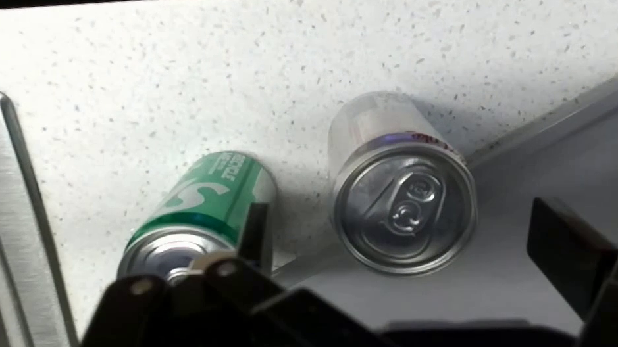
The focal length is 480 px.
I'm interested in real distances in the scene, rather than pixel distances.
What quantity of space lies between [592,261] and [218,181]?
154mm

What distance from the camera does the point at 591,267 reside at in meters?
0.127

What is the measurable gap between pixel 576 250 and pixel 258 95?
181mm

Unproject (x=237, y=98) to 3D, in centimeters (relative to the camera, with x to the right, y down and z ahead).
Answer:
(-4.0, -4.2, 26.9)

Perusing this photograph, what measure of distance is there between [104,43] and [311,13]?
0.374 ft

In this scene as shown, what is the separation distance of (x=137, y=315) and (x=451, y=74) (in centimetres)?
21.6

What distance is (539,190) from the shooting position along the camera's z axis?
0.280 metres

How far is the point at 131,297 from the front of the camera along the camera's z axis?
10.3cm

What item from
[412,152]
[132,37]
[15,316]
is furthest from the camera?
[15,316]

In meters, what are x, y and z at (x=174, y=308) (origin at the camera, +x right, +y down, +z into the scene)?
(-0.030, 0.030, 0.108)

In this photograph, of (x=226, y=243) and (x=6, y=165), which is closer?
(x=226, y=243)

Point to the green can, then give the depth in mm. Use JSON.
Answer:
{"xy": [213, 194], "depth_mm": 210}

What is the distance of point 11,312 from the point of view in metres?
0.318

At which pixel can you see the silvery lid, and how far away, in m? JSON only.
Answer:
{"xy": [404, 213], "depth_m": 0.176}

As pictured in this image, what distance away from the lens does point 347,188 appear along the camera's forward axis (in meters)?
0.175

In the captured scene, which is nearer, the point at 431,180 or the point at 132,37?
the point at 431,180

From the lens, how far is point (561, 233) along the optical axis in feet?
0.470

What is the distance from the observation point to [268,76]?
0.869 feet

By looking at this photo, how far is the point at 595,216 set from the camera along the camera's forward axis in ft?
0.936
